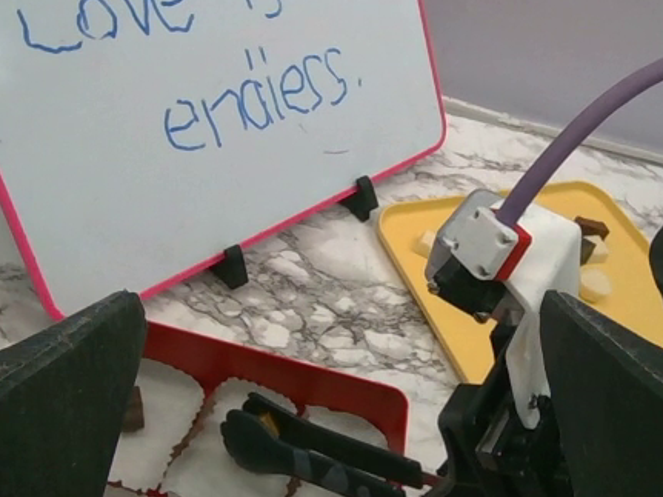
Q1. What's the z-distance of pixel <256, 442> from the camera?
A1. 38.0 centimetres

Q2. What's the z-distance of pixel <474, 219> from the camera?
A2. 22.1 centimetres

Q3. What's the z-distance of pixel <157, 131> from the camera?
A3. 46.3 centimetres

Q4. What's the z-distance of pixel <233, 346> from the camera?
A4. 41.9 centimetres

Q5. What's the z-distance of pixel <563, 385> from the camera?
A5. 13.1 centimetres

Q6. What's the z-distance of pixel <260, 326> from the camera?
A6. 50.5 centimetres

